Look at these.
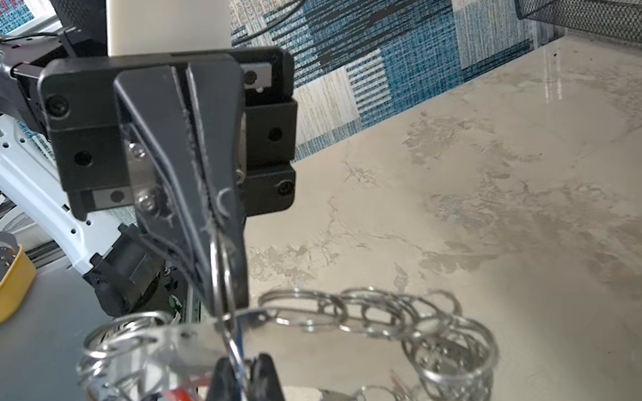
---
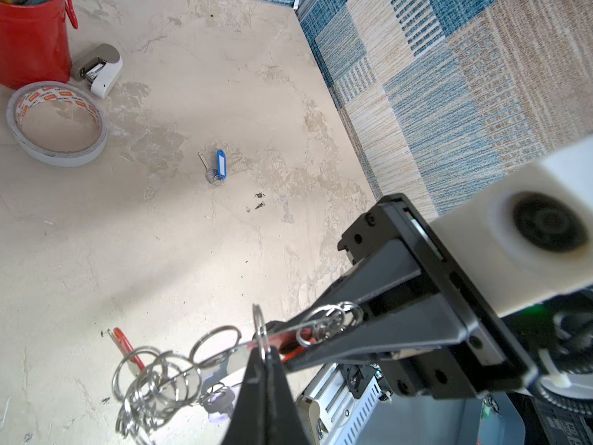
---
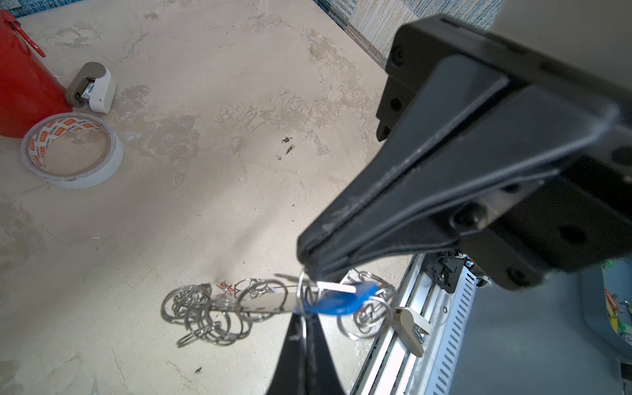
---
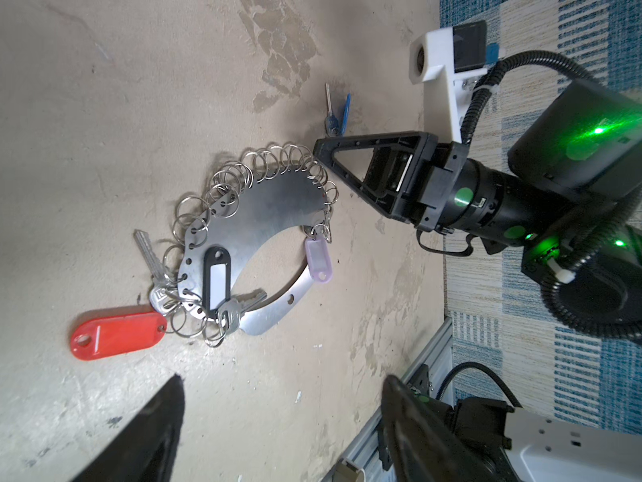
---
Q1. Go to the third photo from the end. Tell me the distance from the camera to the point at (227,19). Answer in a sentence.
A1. Its depth is about 49.6 cm.

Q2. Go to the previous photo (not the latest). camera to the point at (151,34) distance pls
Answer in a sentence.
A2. The point at (151,34) sits about 39.7 cm away.

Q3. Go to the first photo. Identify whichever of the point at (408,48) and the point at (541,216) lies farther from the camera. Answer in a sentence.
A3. The point at (408,48) is the more distant one.

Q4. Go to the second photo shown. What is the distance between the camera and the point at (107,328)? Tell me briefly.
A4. 26.6 cm from the camera.

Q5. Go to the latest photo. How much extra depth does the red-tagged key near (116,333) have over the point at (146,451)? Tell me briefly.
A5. Close to 7.6 cm.

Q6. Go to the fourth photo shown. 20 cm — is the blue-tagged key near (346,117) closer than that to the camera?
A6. No.

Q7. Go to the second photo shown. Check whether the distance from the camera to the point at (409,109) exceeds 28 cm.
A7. Yes.

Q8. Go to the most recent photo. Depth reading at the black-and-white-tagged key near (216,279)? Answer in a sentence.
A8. Its depth is about 18.8 cm.

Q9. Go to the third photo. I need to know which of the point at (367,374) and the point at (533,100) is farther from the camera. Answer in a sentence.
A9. The point at (367,374) is further.

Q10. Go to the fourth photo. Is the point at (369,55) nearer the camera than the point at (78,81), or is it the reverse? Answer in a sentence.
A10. The point at (78,81) sits closer.

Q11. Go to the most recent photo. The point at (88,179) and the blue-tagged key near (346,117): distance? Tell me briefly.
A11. About 25.7 cm, straight-line.

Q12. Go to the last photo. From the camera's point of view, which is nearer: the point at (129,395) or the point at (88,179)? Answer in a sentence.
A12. The point at (88,179) sits closer.

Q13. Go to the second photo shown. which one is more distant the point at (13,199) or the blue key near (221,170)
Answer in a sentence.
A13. The blue key near (221,170) lies farther out.

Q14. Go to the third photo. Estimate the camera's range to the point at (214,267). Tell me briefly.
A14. Somewhere near 30.4 cm.

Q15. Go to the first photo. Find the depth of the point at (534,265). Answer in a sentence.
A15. The camera is 42.1 cm from the point at (534,265).

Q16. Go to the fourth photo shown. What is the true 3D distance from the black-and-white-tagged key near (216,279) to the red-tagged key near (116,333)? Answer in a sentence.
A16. The distance is about 6.7 cm.

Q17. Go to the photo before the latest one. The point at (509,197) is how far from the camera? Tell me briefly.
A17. 7.5 cm from the camera.

